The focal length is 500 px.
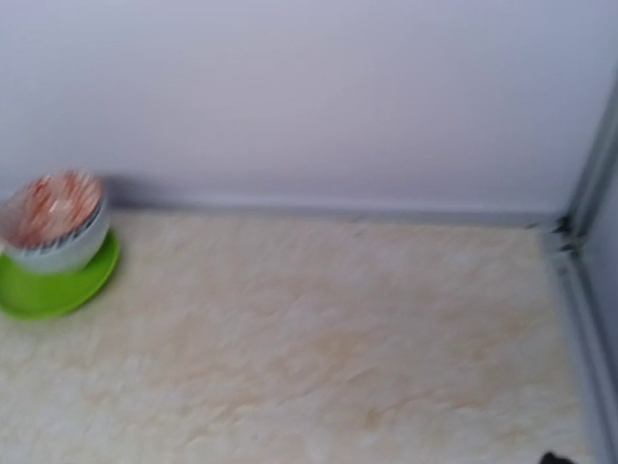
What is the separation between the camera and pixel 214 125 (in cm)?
53.9

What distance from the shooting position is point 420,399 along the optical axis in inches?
15.70

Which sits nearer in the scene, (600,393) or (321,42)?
(600,393)

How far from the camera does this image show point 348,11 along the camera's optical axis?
44.1 cm

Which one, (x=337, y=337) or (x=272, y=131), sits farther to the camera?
(x=272, y=131)

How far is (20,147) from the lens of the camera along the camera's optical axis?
58.3 centimetres

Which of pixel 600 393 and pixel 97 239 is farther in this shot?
pixel 97 239

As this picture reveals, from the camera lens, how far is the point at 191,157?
1.877 feet

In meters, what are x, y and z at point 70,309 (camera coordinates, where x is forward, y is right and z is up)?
(0.465, -0.236, -0.076)

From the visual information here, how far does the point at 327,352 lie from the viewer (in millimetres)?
437

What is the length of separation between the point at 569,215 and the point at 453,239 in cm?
16.4

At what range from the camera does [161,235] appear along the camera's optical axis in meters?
0.557

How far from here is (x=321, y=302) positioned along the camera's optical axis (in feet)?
1.572

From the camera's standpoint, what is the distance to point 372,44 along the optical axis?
1.509 feet

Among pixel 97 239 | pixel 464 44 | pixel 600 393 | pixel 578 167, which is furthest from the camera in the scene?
pixel 578 167

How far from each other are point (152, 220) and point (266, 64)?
228mm

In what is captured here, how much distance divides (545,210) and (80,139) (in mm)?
567

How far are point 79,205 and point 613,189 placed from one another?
1.953ft

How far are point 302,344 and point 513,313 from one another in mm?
203

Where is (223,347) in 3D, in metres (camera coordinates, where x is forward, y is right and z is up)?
(0.446, -0.078, -0.105)

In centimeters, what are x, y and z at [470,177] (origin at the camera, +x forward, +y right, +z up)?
(55.2, 18.2, 6.2)

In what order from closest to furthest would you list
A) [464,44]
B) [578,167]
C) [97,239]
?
1. [464,44]
2. [97,239]
3. [578,167]
